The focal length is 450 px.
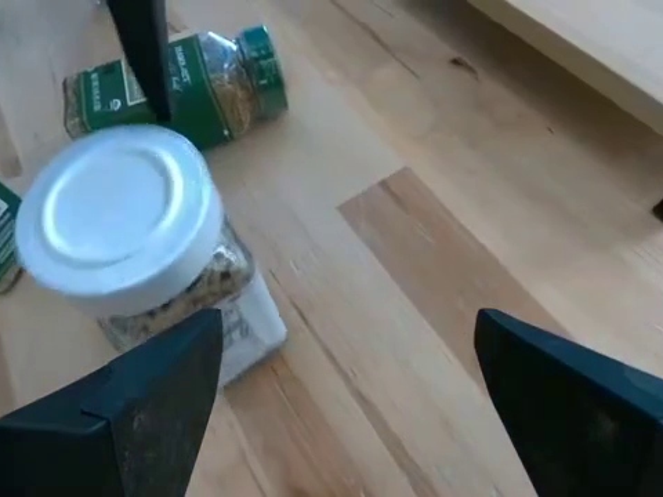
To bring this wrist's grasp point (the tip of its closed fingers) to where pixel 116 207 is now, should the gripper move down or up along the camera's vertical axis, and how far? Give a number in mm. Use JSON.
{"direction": "up", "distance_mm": 28}

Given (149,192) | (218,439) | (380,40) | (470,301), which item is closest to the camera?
(149,192)

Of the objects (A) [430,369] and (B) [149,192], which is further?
(A) [430,369]

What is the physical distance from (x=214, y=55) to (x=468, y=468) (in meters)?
0.214

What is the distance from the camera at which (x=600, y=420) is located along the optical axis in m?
0.068

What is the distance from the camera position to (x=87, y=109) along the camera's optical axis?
0.207 metres

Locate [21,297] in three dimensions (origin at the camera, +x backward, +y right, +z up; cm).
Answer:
(-20.9, -15.1, -2.4)

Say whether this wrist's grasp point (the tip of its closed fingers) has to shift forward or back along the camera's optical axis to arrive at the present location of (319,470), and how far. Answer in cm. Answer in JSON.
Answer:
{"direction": "forward", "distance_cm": 5.8}

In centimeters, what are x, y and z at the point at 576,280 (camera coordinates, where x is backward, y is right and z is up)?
(-19.7, 10.5, -1.4)

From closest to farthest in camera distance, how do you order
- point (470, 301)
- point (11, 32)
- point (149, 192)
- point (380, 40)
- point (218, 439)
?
point (149, 192) < point (218, 439) < point (470, 301) < point (380, 40) < point (11, 32)

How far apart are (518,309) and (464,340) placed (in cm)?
2.7

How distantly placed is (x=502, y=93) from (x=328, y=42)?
110 mm

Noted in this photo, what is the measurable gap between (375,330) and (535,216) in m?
0.094

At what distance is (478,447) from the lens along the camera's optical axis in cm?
16.8

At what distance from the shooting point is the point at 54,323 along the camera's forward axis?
0.202m

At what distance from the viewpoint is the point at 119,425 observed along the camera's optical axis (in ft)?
0.193

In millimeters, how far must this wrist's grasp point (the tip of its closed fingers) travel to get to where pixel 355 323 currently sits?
85

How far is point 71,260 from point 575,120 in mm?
243

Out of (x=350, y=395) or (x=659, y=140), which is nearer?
(x=350, y=395)

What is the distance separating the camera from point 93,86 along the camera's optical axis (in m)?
0.214

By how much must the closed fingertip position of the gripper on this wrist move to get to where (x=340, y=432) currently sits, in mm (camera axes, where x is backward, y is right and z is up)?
(-64, -2, -52)

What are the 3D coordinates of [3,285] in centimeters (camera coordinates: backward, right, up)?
(-20.5, -15.7, -1.8)

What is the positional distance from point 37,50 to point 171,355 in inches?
12.78

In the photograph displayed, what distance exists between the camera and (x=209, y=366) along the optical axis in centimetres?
9.3

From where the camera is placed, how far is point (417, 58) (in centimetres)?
26.9

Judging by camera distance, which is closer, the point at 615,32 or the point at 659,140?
the point at 615,32

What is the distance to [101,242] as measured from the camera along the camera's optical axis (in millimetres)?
94
